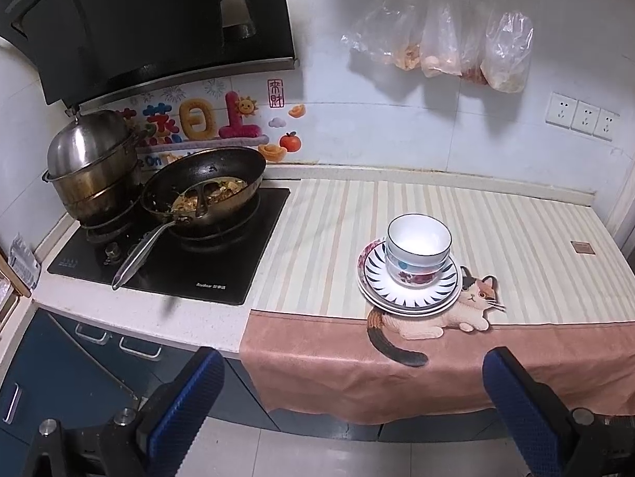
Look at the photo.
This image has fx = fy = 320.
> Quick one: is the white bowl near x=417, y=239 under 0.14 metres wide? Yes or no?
yes
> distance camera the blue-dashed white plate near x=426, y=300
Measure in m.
0.553
